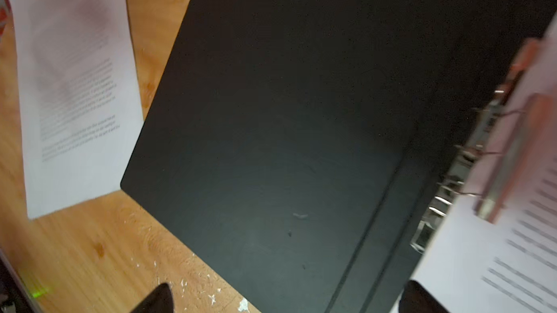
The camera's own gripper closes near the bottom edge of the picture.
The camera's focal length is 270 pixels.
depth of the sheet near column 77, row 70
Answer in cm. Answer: 33 cm
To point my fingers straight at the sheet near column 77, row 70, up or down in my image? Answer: up
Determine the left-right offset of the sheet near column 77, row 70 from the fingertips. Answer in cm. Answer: left 25 cm
